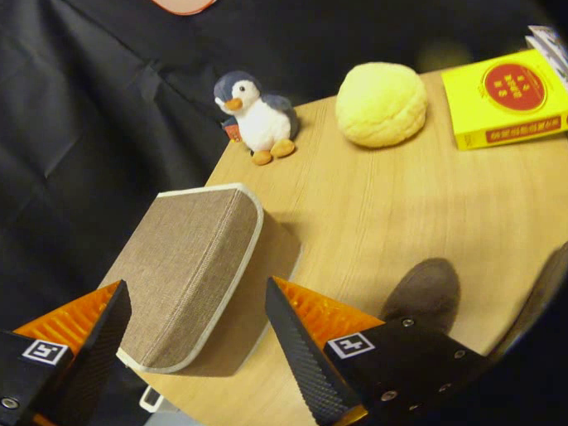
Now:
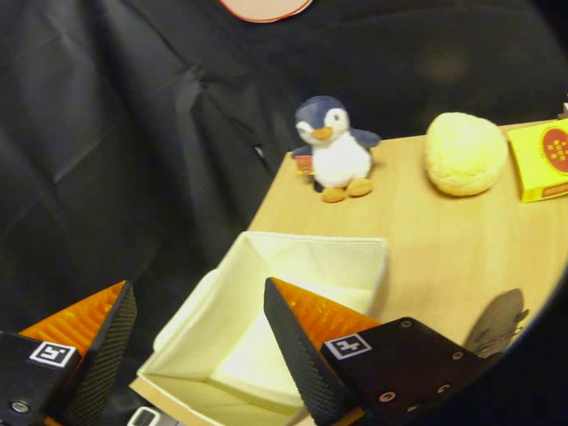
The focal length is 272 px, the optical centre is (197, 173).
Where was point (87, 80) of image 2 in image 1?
[60, 89]
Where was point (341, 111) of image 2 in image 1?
[247, 82]
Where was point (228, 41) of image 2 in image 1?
[177, 33]
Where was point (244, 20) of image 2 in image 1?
[178, 14]
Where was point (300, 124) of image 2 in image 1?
[216, 99]
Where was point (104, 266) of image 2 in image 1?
[96, 238]
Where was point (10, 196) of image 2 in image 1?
[12, 192]
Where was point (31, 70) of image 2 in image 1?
[13, 87]
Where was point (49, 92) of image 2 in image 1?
[30, 104]
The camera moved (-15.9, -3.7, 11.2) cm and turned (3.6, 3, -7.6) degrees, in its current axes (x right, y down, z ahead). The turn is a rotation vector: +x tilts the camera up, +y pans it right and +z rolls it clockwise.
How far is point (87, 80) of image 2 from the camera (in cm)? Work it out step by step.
Same point in image 1: (60, 89)
Lens distortion: too large to triangulate
Depth by eye ≈ 75.4 cm
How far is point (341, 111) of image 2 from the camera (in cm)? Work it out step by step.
Same point in image 1: (247, 82)
Lens distortion: too large to triangulate
Depth by eye ≈ 45.0 cm
